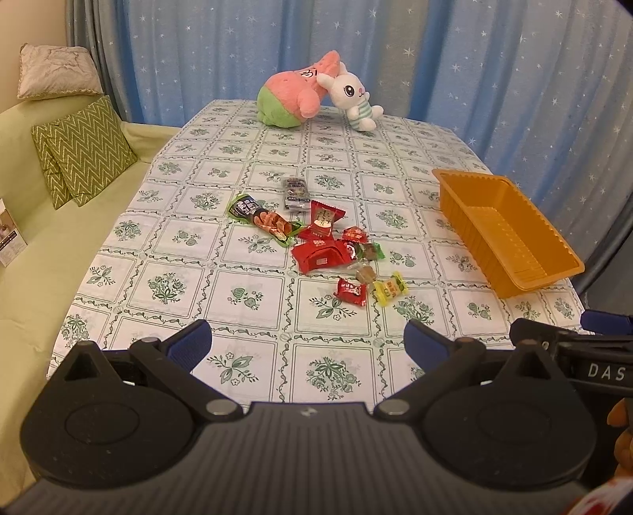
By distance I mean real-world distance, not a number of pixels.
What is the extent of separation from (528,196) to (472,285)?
0.823 meters

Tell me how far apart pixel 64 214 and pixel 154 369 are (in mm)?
1202

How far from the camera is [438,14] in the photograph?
2.101 feet

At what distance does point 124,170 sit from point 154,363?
1302 mm

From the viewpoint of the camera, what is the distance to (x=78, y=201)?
0.896 metres

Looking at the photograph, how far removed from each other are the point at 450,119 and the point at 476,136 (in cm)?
13.4

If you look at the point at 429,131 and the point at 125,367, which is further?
the point at 429,131

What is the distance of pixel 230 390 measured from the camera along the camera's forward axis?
0.816 feet

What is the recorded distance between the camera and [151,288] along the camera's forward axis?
318 millimetres

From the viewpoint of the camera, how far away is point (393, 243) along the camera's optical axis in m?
0.413

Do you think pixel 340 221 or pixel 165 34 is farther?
pixel 165 34

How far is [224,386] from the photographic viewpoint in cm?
25.1

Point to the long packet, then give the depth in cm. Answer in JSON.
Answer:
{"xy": [263, 218], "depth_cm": 39.3}

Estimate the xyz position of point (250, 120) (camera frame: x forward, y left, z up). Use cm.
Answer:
(68.7, 14.7, 32.9)

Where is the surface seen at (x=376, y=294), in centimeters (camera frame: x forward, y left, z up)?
(34.5, -8.2, -5.1)

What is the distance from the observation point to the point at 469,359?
7.7 cm

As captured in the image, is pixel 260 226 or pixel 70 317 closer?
pixel 70 317

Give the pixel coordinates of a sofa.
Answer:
[48,238]

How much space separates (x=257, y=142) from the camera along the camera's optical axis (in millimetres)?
595

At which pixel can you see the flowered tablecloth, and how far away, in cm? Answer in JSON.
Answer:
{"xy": [253, 295], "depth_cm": 32.9}
